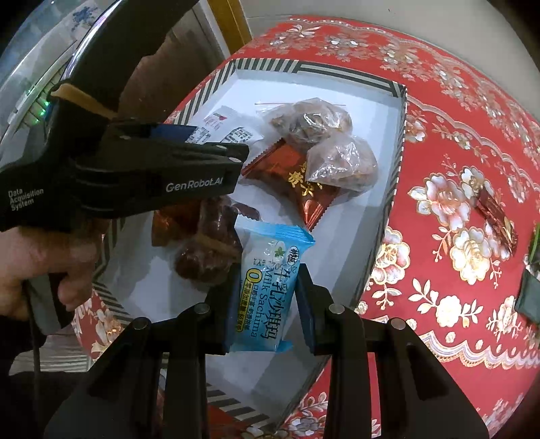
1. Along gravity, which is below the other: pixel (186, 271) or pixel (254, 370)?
pixel (254, 370)
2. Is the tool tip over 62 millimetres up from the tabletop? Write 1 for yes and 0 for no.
0
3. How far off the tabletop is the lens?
161 millimetres
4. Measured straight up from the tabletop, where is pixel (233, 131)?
40 millimetres
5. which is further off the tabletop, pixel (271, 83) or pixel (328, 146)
pixel (328, 146)
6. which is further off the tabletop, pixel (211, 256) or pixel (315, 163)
pixel (315, 163)
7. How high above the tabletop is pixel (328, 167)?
57 millimetres
